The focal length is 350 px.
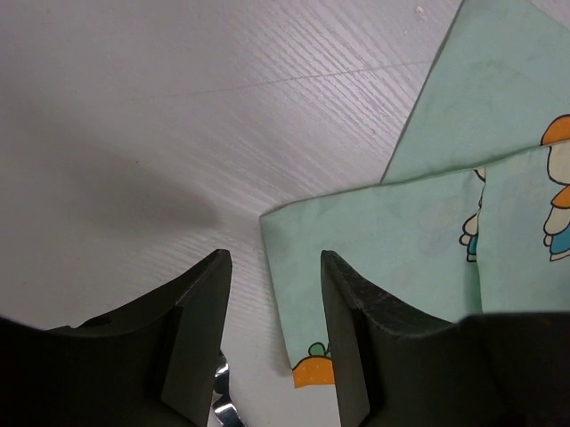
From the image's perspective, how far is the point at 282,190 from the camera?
16.5 cm

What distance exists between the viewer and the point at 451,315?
9.38 inches

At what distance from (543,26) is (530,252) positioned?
141 millimetres

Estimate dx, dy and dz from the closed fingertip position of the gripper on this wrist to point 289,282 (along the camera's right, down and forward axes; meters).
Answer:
(0.007, 0.018, 0.037)

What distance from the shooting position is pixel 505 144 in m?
0.195

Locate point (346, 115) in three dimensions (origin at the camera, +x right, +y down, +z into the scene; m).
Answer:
(0.027, -0.048, 0.160)

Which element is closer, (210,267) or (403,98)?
(210,267)

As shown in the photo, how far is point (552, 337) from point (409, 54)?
15.5cm

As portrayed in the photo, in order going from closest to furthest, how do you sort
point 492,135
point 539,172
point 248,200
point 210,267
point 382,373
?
point 382,373
point 210,267
point 248,200
point 492,135
point 539,172

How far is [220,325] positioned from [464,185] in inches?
6.05

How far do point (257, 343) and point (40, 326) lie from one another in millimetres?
105

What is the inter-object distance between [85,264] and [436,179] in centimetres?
17.8

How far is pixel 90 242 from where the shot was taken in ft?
0.482

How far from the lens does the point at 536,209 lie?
222 millimetres

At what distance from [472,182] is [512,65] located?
2.46 inches

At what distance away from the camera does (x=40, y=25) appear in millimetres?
115

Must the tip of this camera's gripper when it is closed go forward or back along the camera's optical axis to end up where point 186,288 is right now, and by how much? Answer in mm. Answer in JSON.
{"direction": "back", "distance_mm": 51}

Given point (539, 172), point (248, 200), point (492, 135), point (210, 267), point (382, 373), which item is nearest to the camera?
point (382, 373)

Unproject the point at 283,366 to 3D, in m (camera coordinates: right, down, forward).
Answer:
(-0.002, 0.089, 0.210)

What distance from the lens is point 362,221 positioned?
18.5 centimetres

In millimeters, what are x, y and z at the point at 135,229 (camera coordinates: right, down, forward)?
(-66, 5, 151)

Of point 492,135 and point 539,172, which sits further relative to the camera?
point 539,172

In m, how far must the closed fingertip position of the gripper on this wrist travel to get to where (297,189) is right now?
0.037

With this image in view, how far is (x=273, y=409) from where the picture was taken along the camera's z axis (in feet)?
0.730

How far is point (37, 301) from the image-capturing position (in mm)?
150

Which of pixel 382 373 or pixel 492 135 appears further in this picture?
pixel 492 135

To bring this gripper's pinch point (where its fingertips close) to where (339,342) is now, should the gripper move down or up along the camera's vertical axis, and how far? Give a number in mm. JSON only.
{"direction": "down", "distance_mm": 19}
